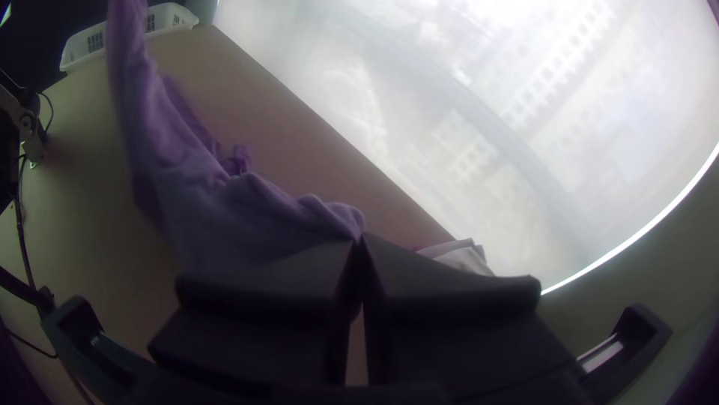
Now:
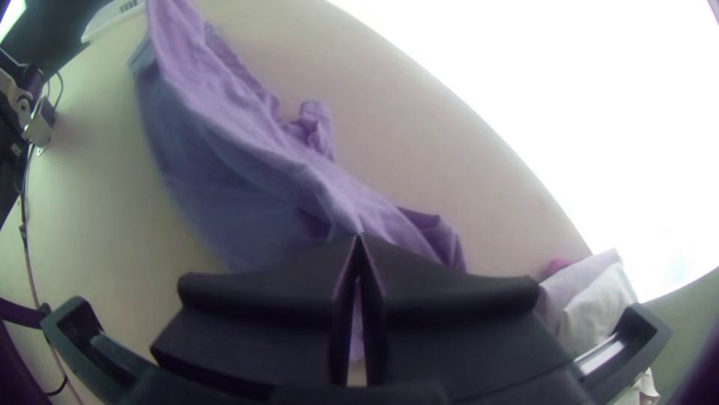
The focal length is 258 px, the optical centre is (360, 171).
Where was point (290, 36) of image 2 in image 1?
[227, 96]
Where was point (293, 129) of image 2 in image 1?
[229, 163]
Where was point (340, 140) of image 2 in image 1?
[258, 171]
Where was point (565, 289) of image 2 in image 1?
hidden
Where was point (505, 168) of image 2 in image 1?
[374, 187]
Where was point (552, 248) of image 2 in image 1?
[416, 241]
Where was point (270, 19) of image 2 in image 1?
[213, 79]
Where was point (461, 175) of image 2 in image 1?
[338, 192]
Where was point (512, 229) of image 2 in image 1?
[377, 227]
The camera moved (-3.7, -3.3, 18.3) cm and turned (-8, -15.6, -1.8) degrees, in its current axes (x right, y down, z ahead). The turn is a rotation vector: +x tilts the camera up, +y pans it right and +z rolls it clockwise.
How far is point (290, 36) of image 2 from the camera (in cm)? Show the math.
Match in image 1: (227, 96)
Lens distortion: too large to triangulate
Depth by eye ≈ 39.0 cm
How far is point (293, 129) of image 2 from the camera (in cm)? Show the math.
Match in image 1: (229, 163)
Lens distortion: too large to triangulate
Depth by eye ≈ 27.5 cm
